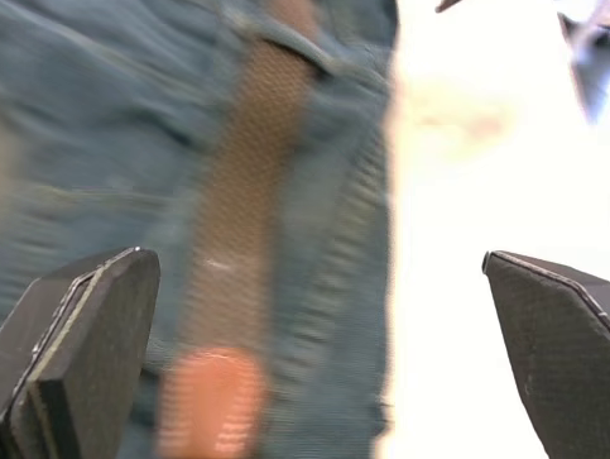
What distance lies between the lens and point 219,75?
270mm

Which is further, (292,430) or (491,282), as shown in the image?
(292,430)

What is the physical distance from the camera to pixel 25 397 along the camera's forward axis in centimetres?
5.7

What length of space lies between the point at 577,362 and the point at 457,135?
0.263m

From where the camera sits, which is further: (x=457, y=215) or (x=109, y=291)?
(x=457, y=215)

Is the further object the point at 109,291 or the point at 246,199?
the point at 246,199

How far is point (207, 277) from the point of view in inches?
8.22

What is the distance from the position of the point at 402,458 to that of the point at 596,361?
0.469 ft

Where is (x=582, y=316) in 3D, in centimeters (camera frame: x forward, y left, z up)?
(7.3, -4.1, -1.3)

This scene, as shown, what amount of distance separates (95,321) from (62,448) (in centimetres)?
1.7

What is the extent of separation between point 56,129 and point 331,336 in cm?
16.7

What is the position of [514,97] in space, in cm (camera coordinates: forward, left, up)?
(36.0, -14.9, 9.3)

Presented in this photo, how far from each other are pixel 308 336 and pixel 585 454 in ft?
0.468

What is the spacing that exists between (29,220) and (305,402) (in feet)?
0.465

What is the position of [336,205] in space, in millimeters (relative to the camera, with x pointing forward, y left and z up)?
(245, -15, 12)

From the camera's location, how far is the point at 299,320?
0.688ft

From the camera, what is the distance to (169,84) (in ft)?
0.875

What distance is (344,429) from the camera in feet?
0.628

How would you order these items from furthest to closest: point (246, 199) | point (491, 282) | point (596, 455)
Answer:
point (246, 199) > point (491, 282) > point (596, 455)

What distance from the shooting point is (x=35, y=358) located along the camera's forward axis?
61 millimetres

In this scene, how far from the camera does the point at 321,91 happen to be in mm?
277

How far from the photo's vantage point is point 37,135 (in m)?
0.241

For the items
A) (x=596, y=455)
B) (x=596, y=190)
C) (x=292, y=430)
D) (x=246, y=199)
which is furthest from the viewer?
(x=596, y=190)
